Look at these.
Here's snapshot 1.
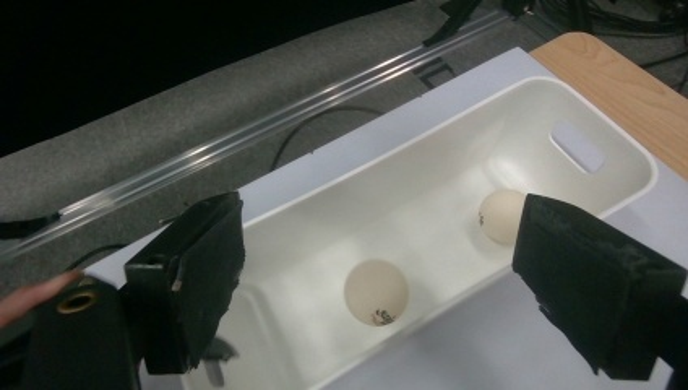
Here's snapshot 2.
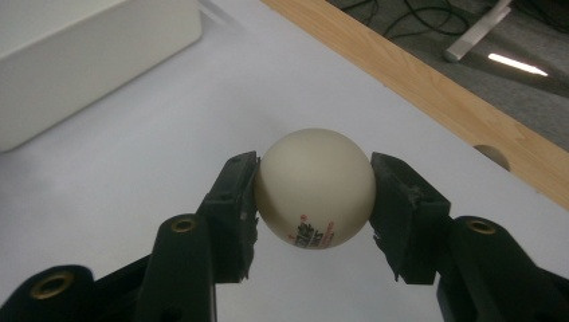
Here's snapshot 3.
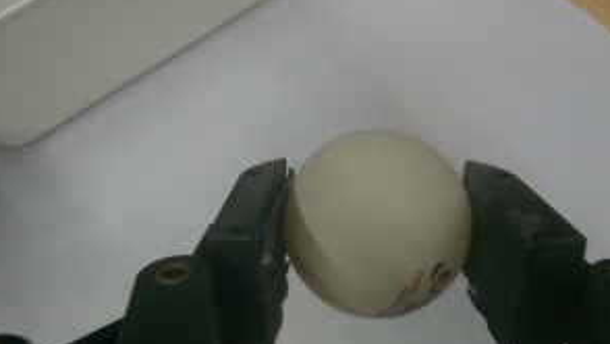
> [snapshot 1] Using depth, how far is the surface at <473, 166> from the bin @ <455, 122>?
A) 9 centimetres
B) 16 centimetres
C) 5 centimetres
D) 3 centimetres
A) 9 centimetres
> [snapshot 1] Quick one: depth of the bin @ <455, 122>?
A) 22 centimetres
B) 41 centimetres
A) 22 centimetres
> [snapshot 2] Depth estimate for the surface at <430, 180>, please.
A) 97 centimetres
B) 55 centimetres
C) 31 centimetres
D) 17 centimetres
C) 31 centimetres
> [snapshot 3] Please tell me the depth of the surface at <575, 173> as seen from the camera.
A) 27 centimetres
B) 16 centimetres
A) 27 centimetres
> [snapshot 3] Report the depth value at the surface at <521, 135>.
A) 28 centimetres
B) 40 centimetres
A) 28 centimetres
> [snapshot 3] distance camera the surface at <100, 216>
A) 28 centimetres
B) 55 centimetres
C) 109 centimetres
A) 28 centimetres
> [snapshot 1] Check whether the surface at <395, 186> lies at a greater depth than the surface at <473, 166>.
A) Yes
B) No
B) No
